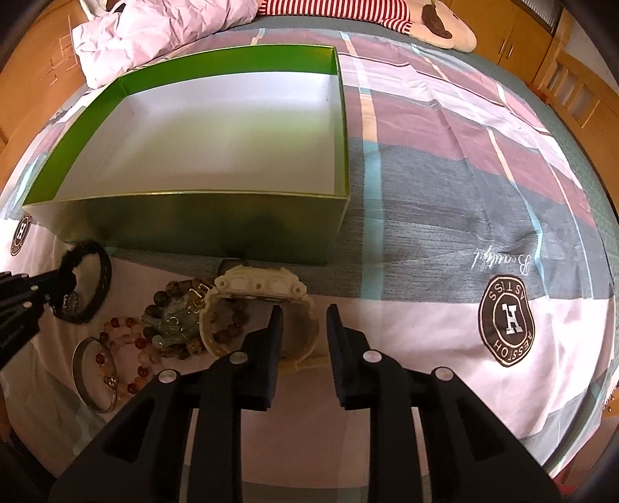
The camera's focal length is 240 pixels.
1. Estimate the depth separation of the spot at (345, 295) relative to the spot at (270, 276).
The spot at (345, 295) is farther from the camera than the spot at (270, 276) by 2.9 centimetres.
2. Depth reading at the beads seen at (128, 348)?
The estimated depth of the beads seen at (128, 348) from the camera is 12.2 centimetres.
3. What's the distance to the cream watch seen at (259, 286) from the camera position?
The cream watch seen at (259, 286) has a depth from the camera of 11.5 centimetres.
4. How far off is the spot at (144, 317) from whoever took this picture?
Relative to the camera, the spot at (144, 317) sits at a depth of 12.8 centimetres.
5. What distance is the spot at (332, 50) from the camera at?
Seen from the camera, the spot at (332, 50) lies at a depth of 17.1 centimetres.
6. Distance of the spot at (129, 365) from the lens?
The range from the camera to the spot at (129, 365) is 11.7 centimetres.
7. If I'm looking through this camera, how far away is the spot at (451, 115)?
The distance from the camera to the spot at (451, 115) comes out to 24.6 centimetres.
